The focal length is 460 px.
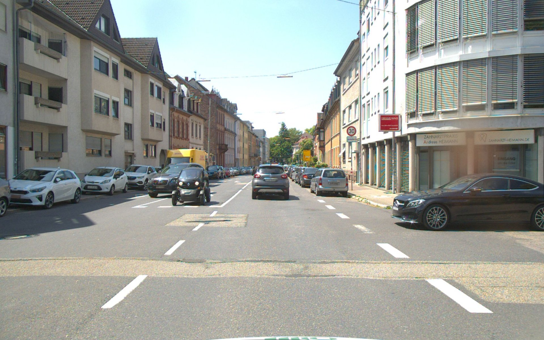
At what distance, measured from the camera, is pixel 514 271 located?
6.89 m

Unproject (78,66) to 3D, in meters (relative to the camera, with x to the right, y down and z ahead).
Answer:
(-12.96, -6.28, 29.95)

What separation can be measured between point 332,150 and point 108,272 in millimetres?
49567

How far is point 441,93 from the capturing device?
1856cm

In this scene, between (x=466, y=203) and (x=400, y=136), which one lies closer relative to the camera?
(x=466, y=203)

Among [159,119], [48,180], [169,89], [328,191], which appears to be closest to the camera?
[48,180]

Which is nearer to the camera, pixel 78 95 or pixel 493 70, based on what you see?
pixel 493 70

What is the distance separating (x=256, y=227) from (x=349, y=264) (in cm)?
456

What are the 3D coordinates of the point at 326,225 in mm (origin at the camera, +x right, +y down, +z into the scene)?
(1304, 1466, 11987)

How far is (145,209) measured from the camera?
53.1ft

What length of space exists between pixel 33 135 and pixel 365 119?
20.9 meters

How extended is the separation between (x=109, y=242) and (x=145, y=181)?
21907 mm

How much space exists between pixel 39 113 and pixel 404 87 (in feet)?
62.7

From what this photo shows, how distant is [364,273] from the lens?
677 centimetres

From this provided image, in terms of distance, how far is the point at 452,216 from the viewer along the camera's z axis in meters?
11.7

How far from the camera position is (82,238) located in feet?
31.4

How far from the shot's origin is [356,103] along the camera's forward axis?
36.4 m

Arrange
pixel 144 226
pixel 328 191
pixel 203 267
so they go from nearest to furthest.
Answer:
pixel 203 267 < pixel 144 226 < pixel 328 191

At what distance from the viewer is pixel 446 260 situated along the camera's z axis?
7.62 m

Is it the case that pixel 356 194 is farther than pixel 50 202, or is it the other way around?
pixel 356 194

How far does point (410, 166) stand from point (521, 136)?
466 cm

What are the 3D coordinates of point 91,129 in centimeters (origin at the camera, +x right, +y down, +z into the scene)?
(-1233, -239, 3058)

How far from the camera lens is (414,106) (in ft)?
66.3
